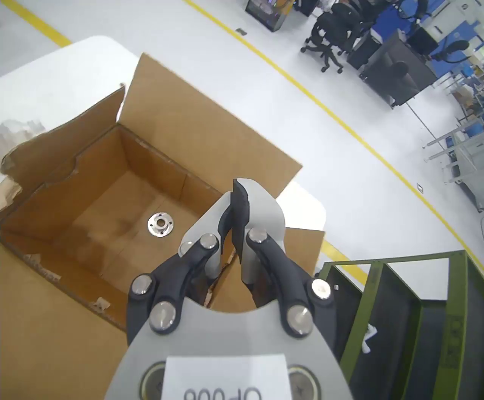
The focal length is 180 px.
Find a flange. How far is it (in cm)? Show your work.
Pixel: (160, 224)
Opposite edges: (151, 215), (169, 233)
Apparent size = sqrt((169 - 151)^2 + (233 - 215)^2) = 25 px
True size: about 5.7 cm
Distance = focal length * true size / apparent size = 180 * 5.7 / 25 = 41.0 cm
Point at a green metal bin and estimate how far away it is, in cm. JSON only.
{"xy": [396, 303], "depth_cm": 79.7}
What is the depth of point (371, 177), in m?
1.855
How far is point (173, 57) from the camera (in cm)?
148.4
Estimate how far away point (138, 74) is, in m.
0.277
